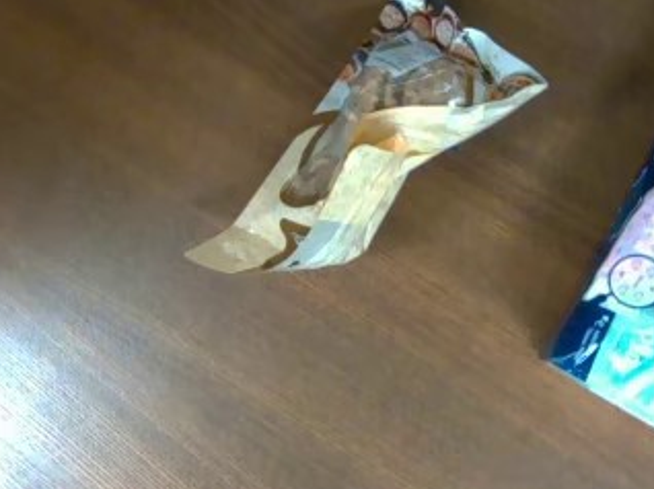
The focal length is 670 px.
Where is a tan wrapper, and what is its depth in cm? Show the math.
Location: (336, 218)
Opposite edges: (290, 268), (474, 30)
Span in the image = √((474 − 290)² + (268 − 30)²) = 301 px
Real span ≈ 16.6 cm
Distance = focal length × real span / span in the image = 670 × 16.6 / 301 = 37.0 cm
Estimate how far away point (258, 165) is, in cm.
43.4
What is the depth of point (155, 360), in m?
0.43
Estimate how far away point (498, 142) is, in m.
0.41
